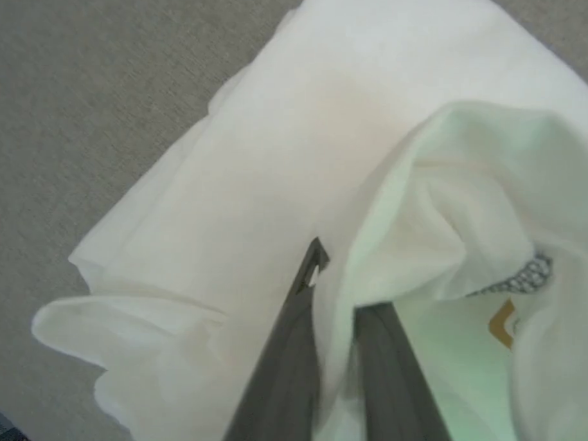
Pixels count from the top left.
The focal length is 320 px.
the spot at (x=362, y=105) distance from viewpoint (cm):
12.6
the spot at (x=1, y=15) camera range (cm):
12.8
proximity winner the spot at (x=249, y=14) vs the spot at (x=2, y=162):
spot at (x=249, y=14)
Euclidean the spot at (x=259, y=6)–the spot at (x=2, y=162) (cm):
13.3
